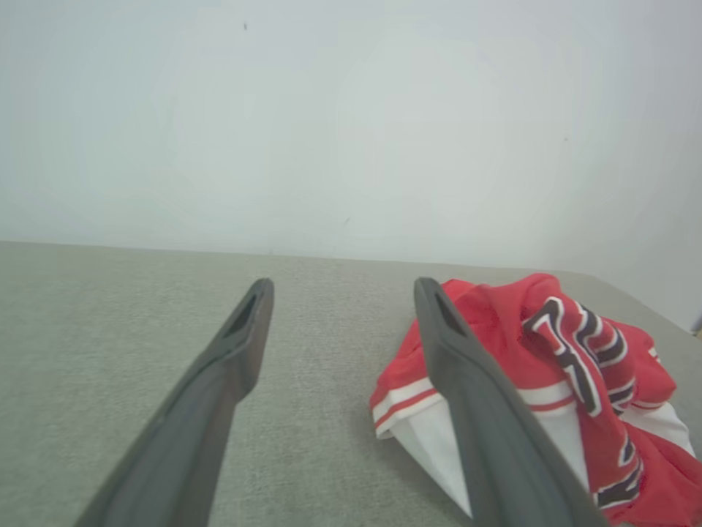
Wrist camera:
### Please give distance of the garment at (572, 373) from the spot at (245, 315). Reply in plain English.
About 14.4 cm, straight-line.

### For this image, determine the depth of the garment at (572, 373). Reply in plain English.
15.4 cm, roughly.

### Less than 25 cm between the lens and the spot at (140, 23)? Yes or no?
no

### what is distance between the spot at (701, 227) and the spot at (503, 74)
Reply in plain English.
Around 73.3 cm, point to point.

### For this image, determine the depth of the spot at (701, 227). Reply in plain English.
Approximately 87.3 cm.

